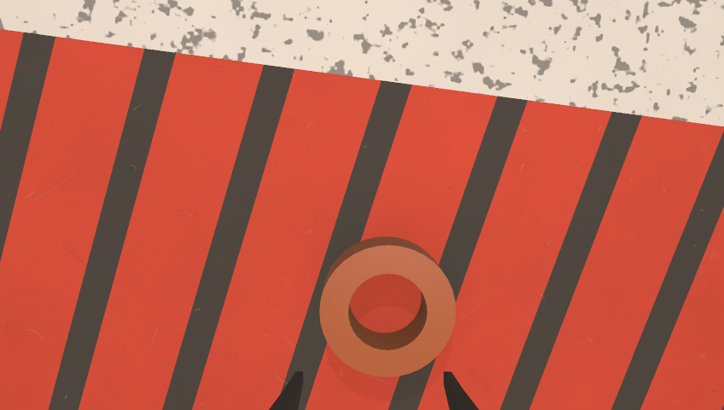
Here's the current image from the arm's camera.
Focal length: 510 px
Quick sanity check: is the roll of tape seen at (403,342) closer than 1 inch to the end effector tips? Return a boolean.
False

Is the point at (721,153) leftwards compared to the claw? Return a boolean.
False

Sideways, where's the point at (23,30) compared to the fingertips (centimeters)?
left: 14.3

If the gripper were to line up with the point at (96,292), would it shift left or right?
left

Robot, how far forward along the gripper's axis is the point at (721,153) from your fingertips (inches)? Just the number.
3.4

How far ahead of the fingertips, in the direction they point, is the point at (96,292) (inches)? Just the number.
3.0

